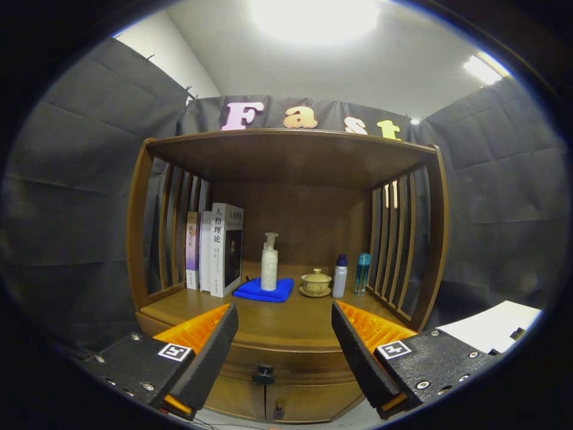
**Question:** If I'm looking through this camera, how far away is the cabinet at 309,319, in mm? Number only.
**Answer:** 352

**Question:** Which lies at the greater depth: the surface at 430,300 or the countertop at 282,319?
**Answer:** countertop at 282,319

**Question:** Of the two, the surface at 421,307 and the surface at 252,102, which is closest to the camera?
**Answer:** surface at 421,307

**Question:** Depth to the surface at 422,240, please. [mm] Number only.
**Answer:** 1061

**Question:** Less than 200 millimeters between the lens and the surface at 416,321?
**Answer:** no

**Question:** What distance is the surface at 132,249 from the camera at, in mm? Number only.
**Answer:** 269

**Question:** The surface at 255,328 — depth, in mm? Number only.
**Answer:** 300

